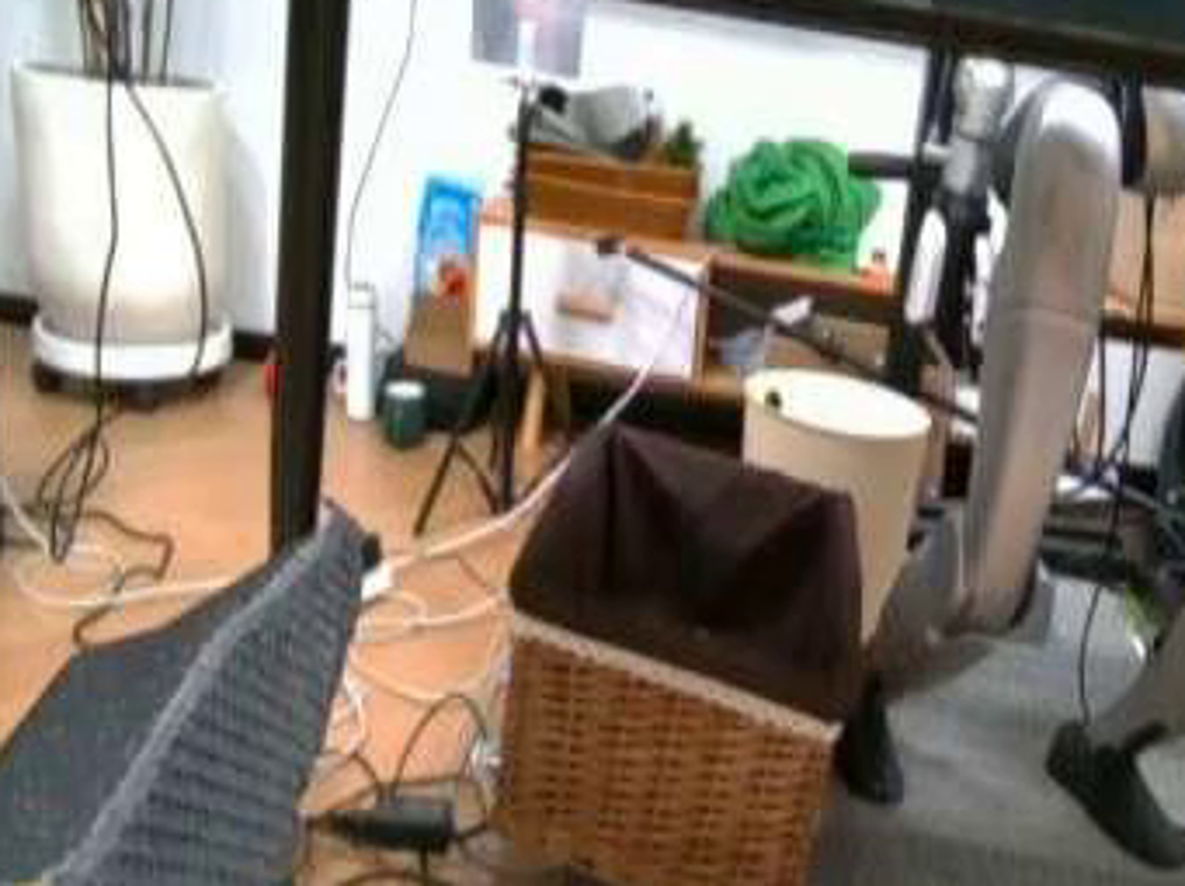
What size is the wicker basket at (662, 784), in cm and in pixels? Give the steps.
Physical size ≈ 28.9 cm
Endpoints: (505, 728), (810, 837)
Size in pixels = √((810 − 505)² + (837 − 728)²) = 324 px
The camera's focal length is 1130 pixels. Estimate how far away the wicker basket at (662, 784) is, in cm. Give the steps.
Distance from the camera = focal length × physical size / size in pixels = 1130 × 28.9 / 324 = 100.8 cm
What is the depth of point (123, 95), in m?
2.185
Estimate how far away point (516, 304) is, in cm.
206.6
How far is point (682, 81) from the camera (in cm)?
254.9
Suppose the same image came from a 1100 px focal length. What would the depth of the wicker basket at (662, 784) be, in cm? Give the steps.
Distance from the camera = focal length × physical size / size in pixels = 1100 × 28.9 / 324 = 98.1 cm
